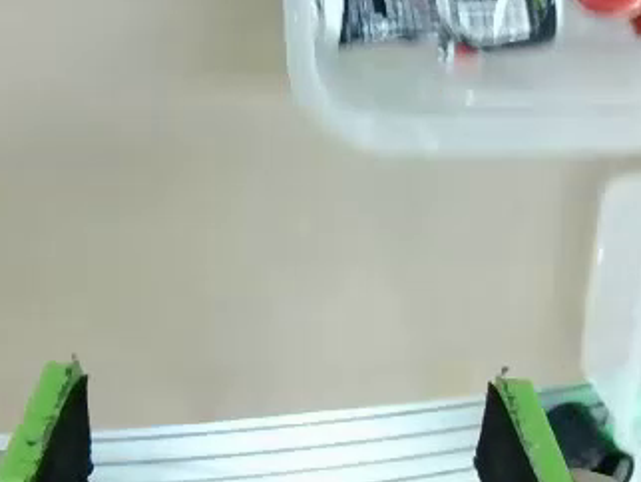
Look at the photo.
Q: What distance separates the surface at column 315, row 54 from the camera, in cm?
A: approx. 43.0cm
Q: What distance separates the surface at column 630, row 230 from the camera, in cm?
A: approx. 48.5cm
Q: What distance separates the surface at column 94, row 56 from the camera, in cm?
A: approx. 40.0cm
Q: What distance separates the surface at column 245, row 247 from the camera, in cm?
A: approx. 46.6cm
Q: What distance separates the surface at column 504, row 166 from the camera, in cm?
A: approx. 48.8cm
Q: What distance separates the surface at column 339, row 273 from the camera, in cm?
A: approx. 48.9cm
